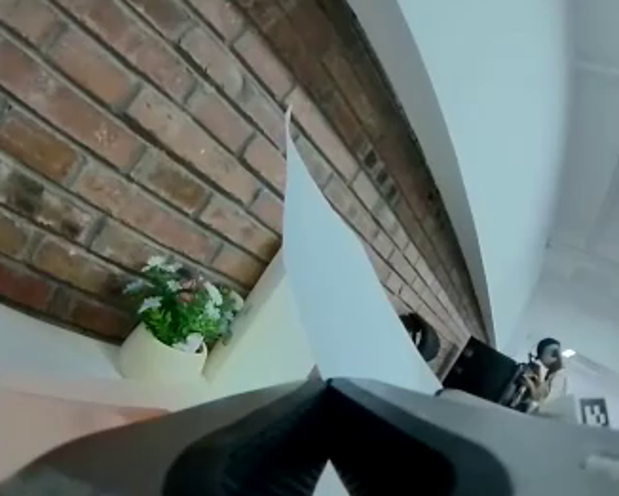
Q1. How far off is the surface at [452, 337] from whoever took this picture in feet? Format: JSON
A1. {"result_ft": 5.6}

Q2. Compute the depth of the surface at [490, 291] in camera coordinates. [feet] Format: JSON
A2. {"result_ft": 4.4}

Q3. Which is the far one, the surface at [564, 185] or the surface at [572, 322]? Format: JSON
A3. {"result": "surface at [572, 322]"}

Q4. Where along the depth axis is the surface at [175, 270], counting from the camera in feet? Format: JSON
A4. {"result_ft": 1.3}

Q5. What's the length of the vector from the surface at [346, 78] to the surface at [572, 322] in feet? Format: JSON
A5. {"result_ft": 16.1}

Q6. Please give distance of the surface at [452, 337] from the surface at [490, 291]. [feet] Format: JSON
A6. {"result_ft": 1.6}

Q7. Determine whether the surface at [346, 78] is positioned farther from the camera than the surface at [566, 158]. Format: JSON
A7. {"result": false}

